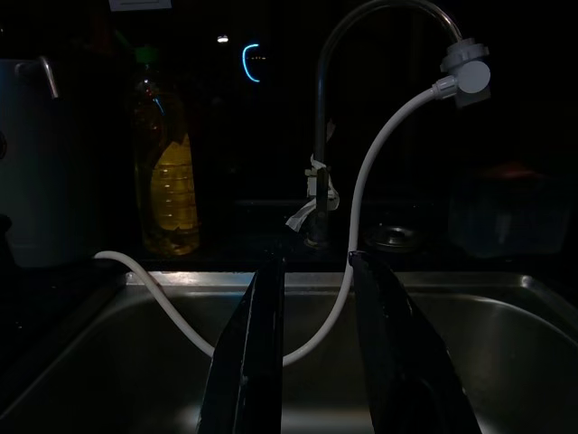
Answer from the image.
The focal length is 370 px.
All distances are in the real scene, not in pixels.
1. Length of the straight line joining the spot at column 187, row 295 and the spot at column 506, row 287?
40.4 centimeters.
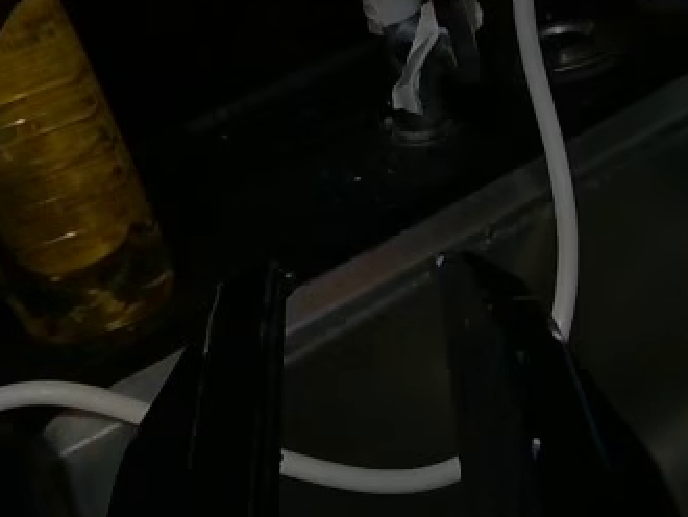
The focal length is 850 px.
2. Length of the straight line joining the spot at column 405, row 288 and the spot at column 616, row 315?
13.9 centimeters.
